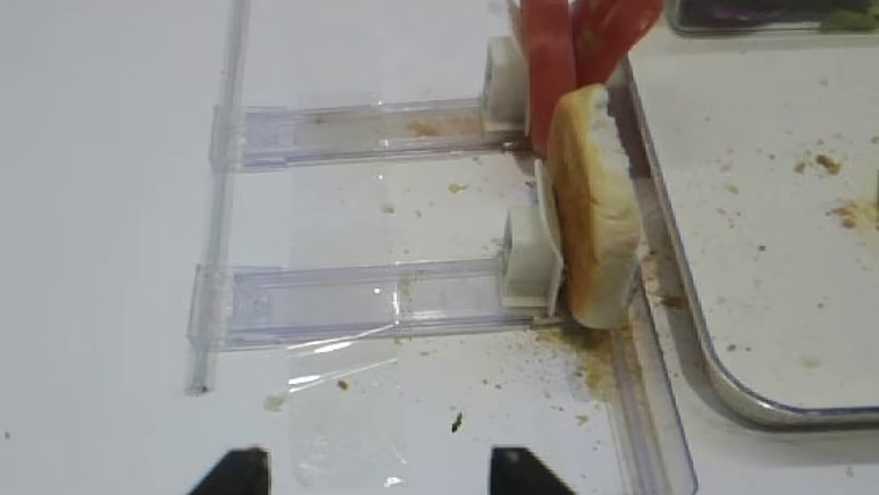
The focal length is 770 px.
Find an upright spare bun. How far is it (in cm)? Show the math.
Pixel: (595, 200)
Edge pixels: (571, 92), (615, 328)
Span in the image = sqrt((615 - 571)^2 + (328 - 92)^2) = 240 px
True span: about 8.5 cm
Distance from the camera = focal length * true span / span in the image = 770 * 8.5 / 240 = 27.3 cm
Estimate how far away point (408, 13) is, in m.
0.43
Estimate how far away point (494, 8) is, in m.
0.43
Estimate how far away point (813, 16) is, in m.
0.40
